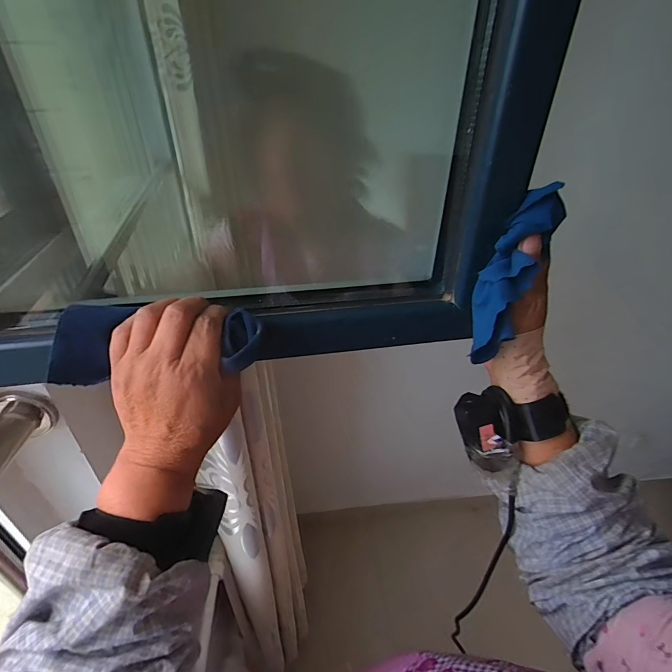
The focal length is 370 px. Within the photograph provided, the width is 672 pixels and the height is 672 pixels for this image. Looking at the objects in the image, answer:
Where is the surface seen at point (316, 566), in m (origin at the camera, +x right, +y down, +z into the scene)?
(-0.077, 0.895, 1.439)

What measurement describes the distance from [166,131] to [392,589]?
2120mm

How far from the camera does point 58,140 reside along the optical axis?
56.26 inches

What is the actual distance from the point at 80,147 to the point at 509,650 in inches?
89.33

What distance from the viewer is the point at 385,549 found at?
4.473ft

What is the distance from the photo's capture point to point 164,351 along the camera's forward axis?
25.9cm

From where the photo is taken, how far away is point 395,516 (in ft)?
4.416

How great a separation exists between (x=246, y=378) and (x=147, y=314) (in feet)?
1.064

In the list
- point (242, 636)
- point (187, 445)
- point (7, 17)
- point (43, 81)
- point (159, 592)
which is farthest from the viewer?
point (43, 81)

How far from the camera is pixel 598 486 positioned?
0.286 m

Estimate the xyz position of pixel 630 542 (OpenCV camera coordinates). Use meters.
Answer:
(0.237, 0.166, 0.297)

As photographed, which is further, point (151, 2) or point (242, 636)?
point (151, 2)

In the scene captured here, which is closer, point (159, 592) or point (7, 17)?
point (159, 592)

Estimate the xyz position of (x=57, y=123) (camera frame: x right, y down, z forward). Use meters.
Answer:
(-1.054, -0.806, 1.403)

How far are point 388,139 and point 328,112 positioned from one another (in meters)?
0.135

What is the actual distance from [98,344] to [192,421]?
10.3 cm

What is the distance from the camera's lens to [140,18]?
1.476m

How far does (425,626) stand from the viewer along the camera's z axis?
126.8cm

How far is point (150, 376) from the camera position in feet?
0.847

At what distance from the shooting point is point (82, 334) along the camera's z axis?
28.4 cm

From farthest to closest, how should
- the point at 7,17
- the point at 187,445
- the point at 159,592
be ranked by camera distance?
the point at 7,17 → the point at 187,445 → the point at 159,592

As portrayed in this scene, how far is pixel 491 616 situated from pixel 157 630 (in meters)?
1.183
